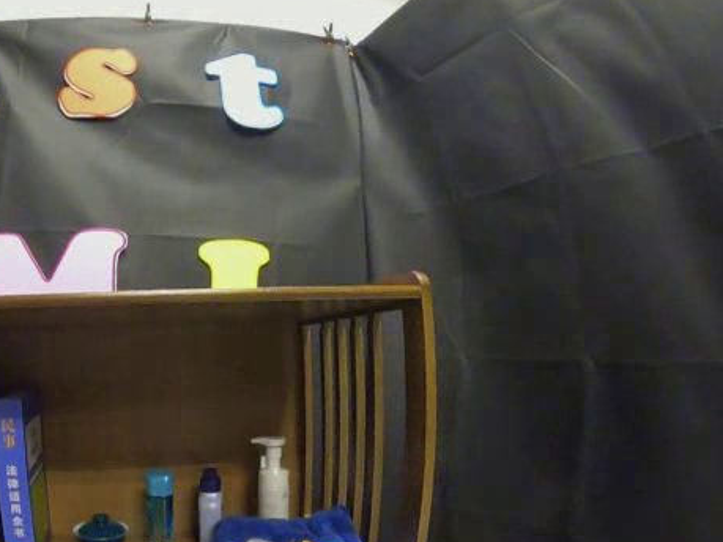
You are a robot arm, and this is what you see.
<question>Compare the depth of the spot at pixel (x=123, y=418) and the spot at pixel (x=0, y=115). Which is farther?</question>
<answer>spot at pixel (x=0, y=115)</answer>
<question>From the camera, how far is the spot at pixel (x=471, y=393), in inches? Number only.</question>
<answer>44.0</answer>
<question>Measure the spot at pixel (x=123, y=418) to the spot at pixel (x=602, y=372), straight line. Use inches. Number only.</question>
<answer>32.8</answer>
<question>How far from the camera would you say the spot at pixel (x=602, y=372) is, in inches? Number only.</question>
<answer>34.4</answer>
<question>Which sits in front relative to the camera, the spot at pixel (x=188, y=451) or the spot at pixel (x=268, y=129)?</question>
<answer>spot at pixel (x=188, y=451)</answer>
